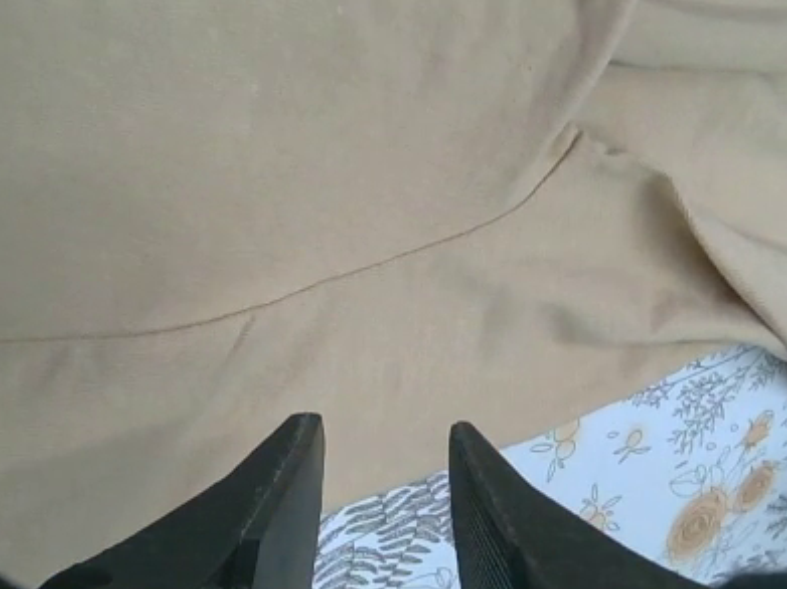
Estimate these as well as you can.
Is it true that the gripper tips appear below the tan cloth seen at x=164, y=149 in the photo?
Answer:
yes
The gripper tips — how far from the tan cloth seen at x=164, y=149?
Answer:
7.5 cm
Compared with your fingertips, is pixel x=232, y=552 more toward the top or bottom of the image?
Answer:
bottom
